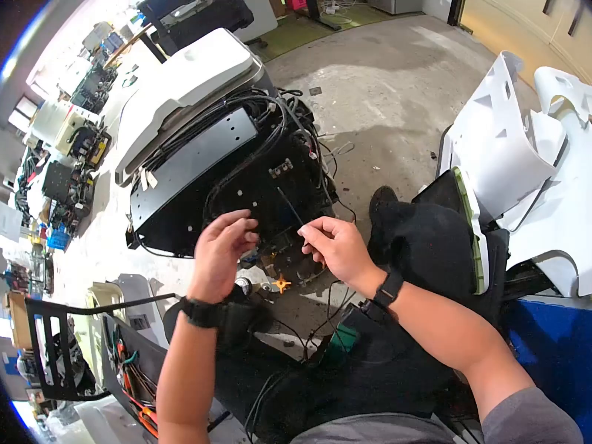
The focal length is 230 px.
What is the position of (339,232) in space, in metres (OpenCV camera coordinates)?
(0.058, 0.014, 0.305)

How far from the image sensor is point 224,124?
325 millimetres

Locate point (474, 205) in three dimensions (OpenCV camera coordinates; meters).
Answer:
(0.455, -0.049, 0.458)

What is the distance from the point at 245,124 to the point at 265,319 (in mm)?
701

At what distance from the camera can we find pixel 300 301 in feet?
2.634

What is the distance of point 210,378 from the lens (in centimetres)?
25.9

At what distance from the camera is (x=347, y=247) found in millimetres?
289

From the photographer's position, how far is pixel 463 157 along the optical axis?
1.853ft

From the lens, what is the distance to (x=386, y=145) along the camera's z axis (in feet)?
2.937

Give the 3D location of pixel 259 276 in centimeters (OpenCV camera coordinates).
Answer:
(-14.7, 21.6, 89.0)

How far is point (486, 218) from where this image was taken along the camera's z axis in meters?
0.498

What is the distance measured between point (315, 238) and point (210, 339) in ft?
0.673

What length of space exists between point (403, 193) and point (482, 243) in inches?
16.59

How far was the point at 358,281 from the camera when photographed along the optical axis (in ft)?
0.929

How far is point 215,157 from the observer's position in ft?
1.021
